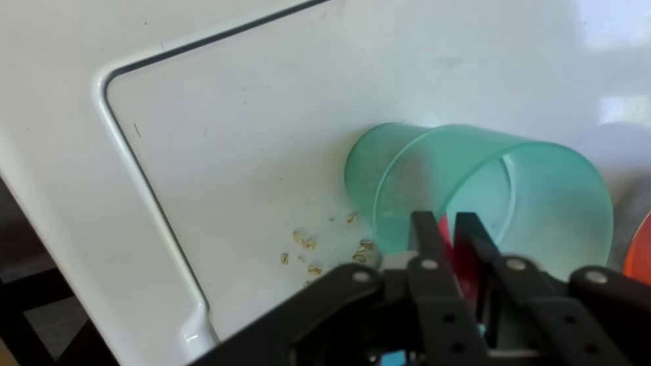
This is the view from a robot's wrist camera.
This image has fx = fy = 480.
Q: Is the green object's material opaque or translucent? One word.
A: Translucent
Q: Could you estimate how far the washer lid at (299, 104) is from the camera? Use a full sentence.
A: The scene depth at the washer lid at (299, 104) is 31.5 cm.
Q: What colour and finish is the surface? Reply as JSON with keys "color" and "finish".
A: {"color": "white", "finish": "glossy"}
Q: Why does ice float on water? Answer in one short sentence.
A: Ice floats because it is less dense than liquid water.
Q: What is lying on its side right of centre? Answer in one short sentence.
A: It is a plastic cup.
